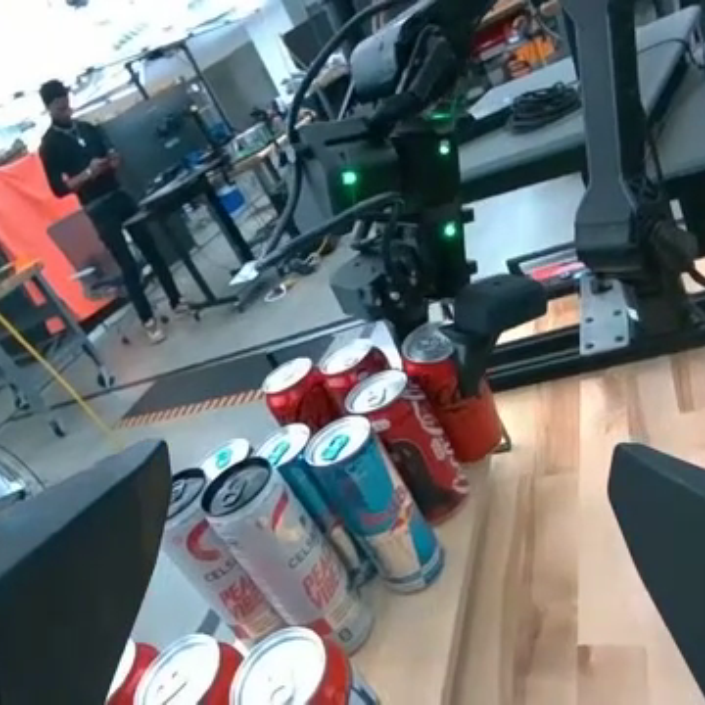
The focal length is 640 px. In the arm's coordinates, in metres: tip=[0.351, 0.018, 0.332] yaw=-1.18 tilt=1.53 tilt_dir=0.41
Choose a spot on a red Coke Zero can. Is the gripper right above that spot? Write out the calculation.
Red Coke Zero can: at (467, 414)
Where the gripper would land: below the image
Gap right in the image ≈ 0.008 m
Gap up in the image ≈ 0.386 m
Image right, in the arm's axes = (cos(yaw), sin(yaw)) = (cos(-1.18), sin(-1.18)) = (0.381, -0.925)
Image up, in the arm's axes = (-sin(yaw), cos(yaw)) = (0.925, 0.381)
Move = gap right · image right + gap up · image up = 0.008 · (0.381, -0.925) + 0.386 · (0.925, 0.381) = (0.360, 0.140) m
Target = tip + move = (0.351, 0.018) + (0.360, 0.140) = (0.711, 0.158) m
Length of the move = √(0.360² + 0.140²) = 0.386 m
Lined up (within 0.02 m)? 0.386 ≥ 0.02, so no
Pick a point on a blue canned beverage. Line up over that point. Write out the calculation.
Blue canned beverage: at (365, 490)
Where the gripper would land: below the image
Gap right in the image ≈ -0.075 m
Gap up in the image ≈ 0.277 m
Image right, in the arm's axes = (cos(yaw), sin(yaw)) = (cos(-1.18), sin(-1.18)) = (0.381, -0.925)
Image up, in the arm's axes = (-sin(yaw), cos(yaw)) = (0.925, 0.381)
Move = gap right · image right + gap up · image up = -0.075 · (0.381, -0.925) + 0.277 · (0.925, 0.381) = (0.228, 0.175) m
Target = tip + move = (0.351, 0.018) + (0.228, 0.175) = (0.579, 0.193) m
Length of the move = √(0.228² + 0.175²) = 0.287 m
Lined up already (within 0.02 m)? 0.287 ≥ 0.02, so no
